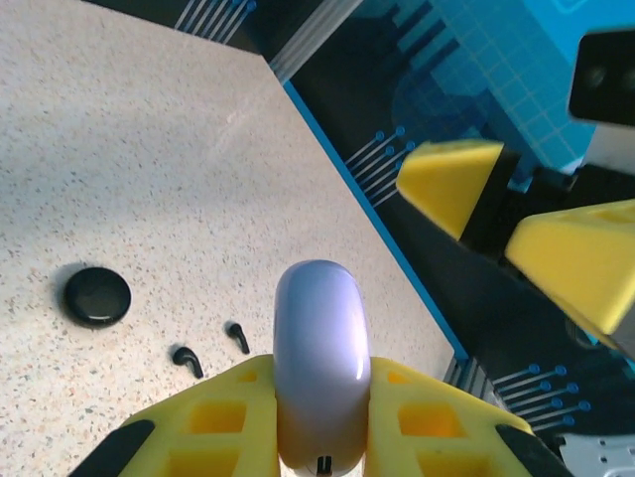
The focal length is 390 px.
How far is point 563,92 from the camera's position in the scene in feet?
2.030

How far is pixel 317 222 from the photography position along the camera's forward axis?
612 millimetres

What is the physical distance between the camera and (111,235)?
34.5 cm

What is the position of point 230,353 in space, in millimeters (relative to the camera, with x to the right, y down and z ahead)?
(-83, 111, 371)

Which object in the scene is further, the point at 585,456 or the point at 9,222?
the point at 585,456

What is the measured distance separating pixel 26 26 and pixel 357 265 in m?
0.509

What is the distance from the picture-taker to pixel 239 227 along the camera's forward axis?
474 millimetres

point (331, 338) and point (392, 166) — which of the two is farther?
point (392, 166)

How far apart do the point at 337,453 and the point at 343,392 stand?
13mm

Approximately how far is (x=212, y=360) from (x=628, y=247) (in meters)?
0.324

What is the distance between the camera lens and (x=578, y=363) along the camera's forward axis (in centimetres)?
68.1

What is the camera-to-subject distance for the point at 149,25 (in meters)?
0.560

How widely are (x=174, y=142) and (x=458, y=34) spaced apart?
530mm

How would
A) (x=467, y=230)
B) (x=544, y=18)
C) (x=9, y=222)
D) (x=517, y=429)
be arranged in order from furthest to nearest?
1. (x=544, y=18)
2. (x=9, y=222)
3. (x=467, y=230)
4. (x=517, y=429)

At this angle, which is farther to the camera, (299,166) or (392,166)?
(392,166)

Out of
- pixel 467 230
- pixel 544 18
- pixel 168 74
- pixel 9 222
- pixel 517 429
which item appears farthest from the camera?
pixel 544 18

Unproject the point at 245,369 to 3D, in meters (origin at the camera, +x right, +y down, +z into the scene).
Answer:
(-0.015, 0.028, 0.081)

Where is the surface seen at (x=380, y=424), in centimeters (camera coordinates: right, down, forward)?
(1.0, 3.0, 6.3)

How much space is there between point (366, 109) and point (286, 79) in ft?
0.650

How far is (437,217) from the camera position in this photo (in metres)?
0.213

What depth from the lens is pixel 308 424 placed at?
0.231 feet

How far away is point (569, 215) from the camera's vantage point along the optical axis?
0.125 m

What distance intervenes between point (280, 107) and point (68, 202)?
47.5cm
